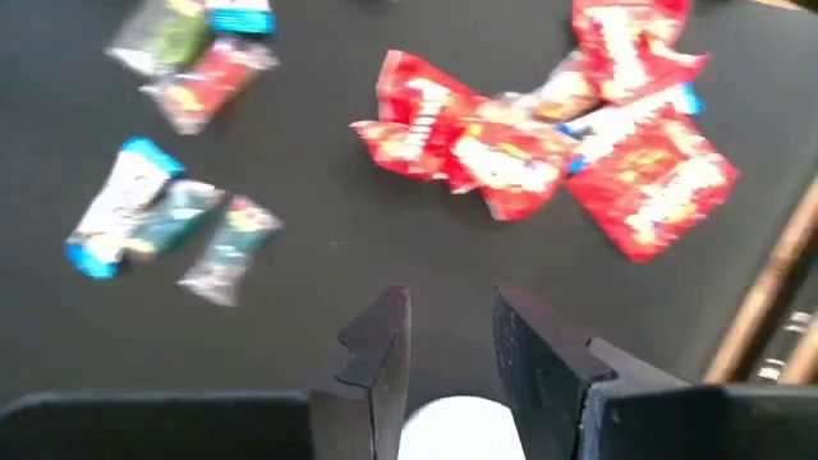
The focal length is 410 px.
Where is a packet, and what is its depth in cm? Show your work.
Pixel: (146, 166)
Edge pixels: (80, 268), (159, 149)
Size in pixels = sqrt((159 - 80)^2 + (268 - 149)^2) = 143 px
Physical size ≈ 9.9 cm
Distance = focal length * physical size / size in pixels = 410 * 9.9 / 143 = 28.4 cm
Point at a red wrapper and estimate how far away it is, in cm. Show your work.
Pixel: (504, 155)
Edge pixels: (456, 147), (552, 195)
Size in pixels = sqrt((552 - 456)^2 + (195 - 147)^2) = 107 px
Physical size ≈ 7.1 cm
Distance = focal length * physical size / size in pixels = 410 * 7.1 / 107 = 27.2 cm
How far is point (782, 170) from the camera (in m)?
0.282
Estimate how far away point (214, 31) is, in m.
0.274
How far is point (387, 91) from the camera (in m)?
0.271
